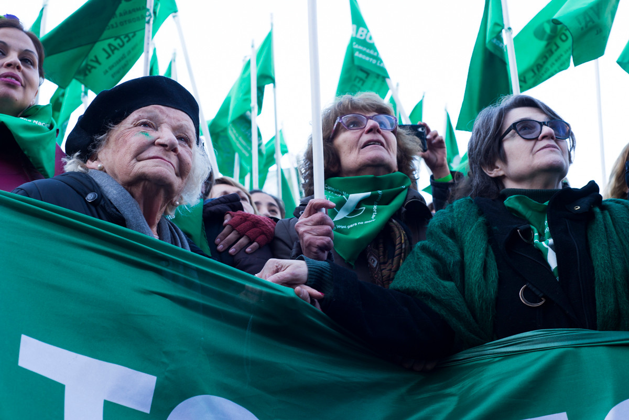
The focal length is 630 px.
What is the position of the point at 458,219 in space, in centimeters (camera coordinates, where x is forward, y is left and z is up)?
(257, -59, -4)

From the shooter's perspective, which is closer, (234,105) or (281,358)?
(281,358)

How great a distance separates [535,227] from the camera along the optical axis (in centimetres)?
250

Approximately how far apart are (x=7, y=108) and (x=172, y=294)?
2.08m

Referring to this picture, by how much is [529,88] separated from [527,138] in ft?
12.7

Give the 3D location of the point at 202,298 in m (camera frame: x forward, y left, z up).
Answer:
(1.93, 0.34, -0.27)

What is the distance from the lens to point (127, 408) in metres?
1.65

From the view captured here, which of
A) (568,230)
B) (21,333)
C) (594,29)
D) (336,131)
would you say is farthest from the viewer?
(594,29)

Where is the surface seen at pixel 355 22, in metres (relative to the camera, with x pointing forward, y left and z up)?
(6.97, -0.45, 2.09)

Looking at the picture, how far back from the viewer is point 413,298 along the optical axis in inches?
90.0

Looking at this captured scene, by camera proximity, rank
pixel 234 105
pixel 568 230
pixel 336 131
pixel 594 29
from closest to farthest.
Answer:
pixel 568 230, pixel 336 131, pixel 594 29, pixel 234 105

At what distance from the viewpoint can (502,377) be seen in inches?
79.1

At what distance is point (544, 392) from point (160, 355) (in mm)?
1174

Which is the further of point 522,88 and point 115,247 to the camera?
point 522,88

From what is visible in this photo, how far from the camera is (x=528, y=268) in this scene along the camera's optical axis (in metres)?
2.30

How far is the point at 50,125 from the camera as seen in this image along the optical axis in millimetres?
3361

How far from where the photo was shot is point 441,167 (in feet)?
13.3

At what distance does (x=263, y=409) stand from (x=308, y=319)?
0.33m

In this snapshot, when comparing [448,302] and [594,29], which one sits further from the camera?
[594,29]

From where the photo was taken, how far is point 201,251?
9.64 ft

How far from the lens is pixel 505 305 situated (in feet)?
7.32

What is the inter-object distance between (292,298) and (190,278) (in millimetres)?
331

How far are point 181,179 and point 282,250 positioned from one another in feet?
2.50
